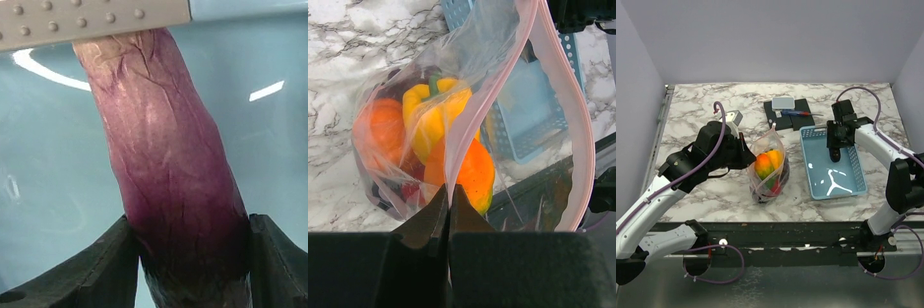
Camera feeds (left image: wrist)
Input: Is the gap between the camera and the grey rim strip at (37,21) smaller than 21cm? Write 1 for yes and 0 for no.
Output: 1
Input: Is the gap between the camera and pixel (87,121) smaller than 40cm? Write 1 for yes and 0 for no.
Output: 1
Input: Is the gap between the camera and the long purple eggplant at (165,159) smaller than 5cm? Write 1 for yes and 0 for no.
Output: 0
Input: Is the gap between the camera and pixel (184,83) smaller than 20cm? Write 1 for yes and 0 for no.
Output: 1
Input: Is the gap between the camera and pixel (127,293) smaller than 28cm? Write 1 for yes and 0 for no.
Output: 1
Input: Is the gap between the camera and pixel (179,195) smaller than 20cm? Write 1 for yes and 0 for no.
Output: 1
